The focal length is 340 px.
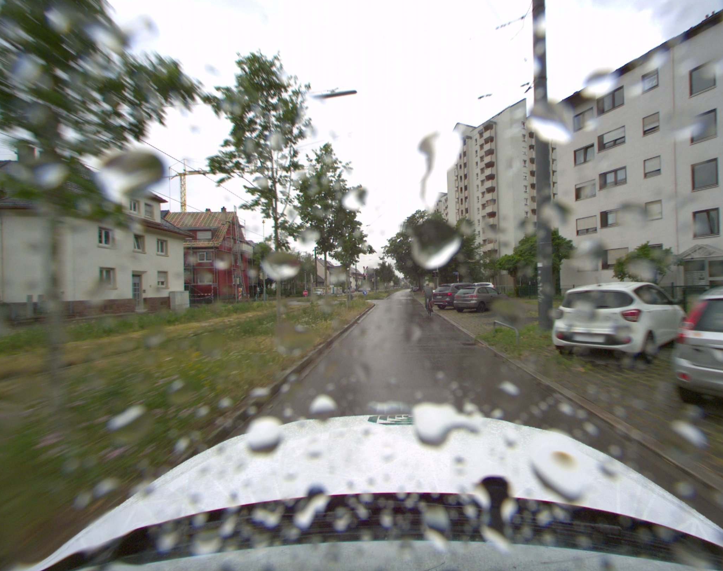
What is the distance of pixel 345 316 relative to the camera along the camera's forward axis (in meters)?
15.5

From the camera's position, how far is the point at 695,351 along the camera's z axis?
3.49 meters

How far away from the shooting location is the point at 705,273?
1778 cm

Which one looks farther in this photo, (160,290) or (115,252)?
(160,290)

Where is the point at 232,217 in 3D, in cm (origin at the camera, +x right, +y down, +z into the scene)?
(-1640, -874, 4580)

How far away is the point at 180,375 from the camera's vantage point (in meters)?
4.38

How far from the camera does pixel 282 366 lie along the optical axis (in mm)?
5990

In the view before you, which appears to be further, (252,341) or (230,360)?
(252,341)

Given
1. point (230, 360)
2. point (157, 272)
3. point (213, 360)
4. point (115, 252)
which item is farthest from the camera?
point (157, 272)

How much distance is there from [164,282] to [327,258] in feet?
74.5

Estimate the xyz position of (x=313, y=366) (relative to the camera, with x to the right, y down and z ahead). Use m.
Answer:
(-0.91, 1.55, 6.70)

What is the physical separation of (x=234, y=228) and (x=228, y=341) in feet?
134

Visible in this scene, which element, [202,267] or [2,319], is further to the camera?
[202,267]

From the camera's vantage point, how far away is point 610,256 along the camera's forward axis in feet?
74.3

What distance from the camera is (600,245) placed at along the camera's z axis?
24.0 metres

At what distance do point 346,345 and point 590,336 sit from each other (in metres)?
5.55

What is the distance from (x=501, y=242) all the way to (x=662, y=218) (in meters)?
51.0

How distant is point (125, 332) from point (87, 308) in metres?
12.7

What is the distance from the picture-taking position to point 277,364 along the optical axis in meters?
6.11

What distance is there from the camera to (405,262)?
2456 inches

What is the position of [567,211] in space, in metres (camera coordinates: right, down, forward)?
(16.92, -5.97, 26.38)

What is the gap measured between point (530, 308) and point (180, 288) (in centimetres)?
3008

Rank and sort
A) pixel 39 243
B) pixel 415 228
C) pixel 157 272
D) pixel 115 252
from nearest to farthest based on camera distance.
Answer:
1. pixel 39 243
2. pixel 115 252
3. pixel 157 272
4. pixel 415 228
